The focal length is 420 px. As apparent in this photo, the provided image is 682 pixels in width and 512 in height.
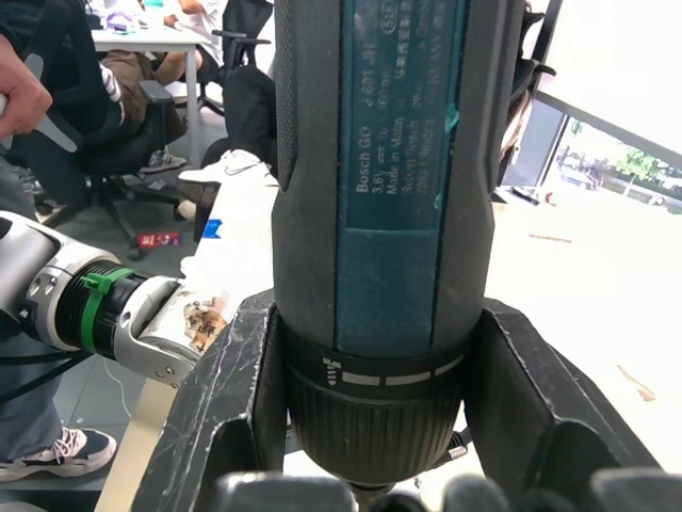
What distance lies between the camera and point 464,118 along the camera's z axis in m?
0.06

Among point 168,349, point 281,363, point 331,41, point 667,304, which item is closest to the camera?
point 331,41

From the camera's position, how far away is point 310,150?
6.1cm

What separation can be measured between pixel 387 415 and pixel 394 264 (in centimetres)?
2.8

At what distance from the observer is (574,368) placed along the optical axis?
0.212 feet

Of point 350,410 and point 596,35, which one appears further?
point 596,35

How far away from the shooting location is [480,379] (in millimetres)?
78

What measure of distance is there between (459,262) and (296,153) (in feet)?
0.10

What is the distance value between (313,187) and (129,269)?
23.3 cm

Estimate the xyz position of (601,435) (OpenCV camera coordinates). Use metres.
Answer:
(0.035, 0.025, 0.055)

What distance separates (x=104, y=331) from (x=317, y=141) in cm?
22.5

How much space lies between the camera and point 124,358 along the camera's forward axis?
237 mm

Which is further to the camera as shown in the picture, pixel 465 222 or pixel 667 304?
pixel 667 304

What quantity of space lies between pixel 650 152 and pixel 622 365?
2.110 feet

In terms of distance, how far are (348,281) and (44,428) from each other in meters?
1.05

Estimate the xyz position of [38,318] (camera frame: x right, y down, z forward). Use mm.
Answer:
(-175, 38, 239)

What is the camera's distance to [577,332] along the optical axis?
1.262 ft

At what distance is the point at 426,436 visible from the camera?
0.251 feet

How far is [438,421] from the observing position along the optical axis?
0.254 ft

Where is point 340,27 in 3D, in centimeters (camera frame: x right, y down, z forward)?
(0.0, -3.0, 5.5)

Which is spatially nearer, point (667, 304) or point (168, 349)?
point (168, 349)

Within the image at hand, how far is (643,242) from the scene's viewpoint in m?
0.57

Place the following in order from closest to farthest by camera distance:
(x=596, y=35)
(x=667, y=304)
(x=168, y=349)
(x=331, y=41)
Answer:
(x=331, y=41) < (x=168, y=349) < (x=667, y=304) < (x=596, y=35)
